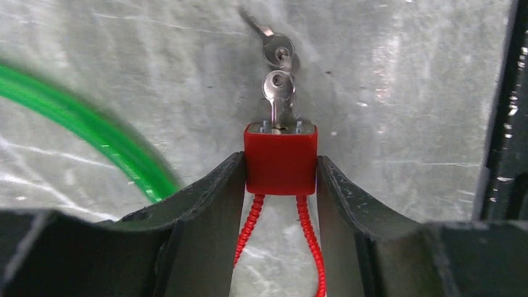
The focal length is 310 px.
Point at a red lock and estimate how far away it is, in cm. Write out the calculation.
Position in the image: (279, 148)
Edges: (245, 158), (316, 158)
Span in the image = 316 - 245 = 71 px
True span ~ 3.2 cm
Distance = focal length * true span / span in the image = 310 * 3.2 / 71 = 14.0 cm
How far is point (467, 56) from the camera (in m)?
0.150
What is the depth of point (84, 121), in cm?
14.4
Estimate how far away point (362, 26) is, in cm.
14.4
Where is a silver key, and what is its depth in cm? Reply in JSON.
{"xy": [279, 89], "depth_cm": 14.4}
